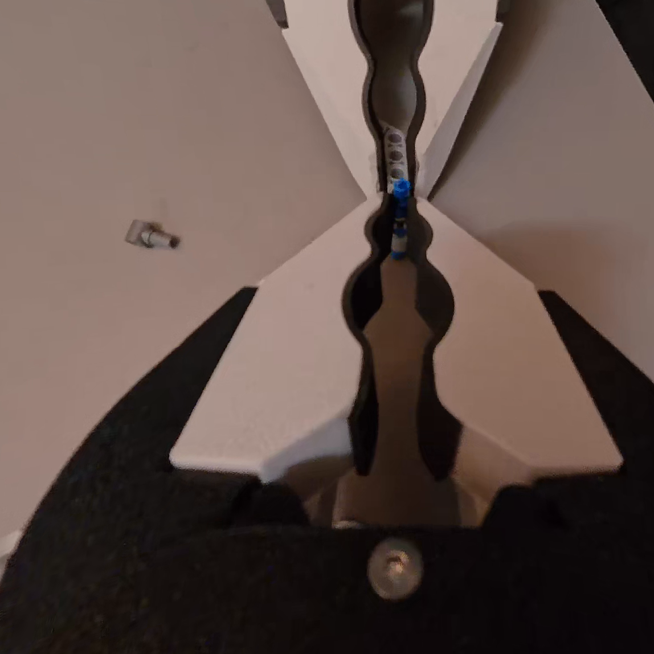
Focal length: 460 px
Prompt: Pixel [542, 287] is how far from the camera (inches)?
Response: 5.9

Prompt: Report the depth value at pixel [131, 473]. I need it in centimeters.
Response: 7.2

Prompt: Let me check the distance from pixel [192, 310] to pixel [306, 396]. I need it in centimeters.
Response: 10.3

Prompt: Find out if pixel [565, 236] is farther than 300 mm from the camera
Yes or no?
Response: no

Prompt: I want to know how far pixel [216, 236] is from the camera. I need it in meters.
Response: 0.173

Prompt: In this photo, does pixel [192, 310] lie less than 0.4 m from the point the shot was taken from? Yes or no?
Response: yes

